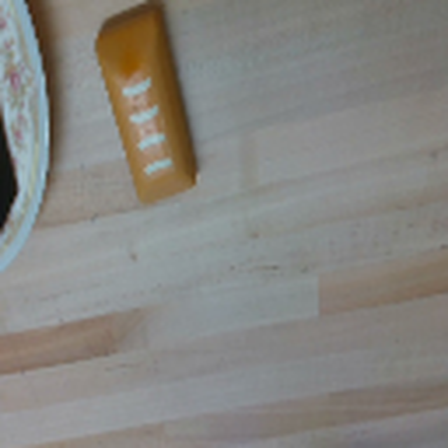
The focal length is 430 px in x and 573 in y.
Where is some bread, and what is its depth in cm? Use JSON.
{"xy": [145, 103], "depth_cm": 31.0}
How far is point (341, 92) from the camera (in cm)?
33.0
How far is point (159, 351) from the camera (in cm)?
42.0
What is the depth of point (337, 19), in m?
0.311
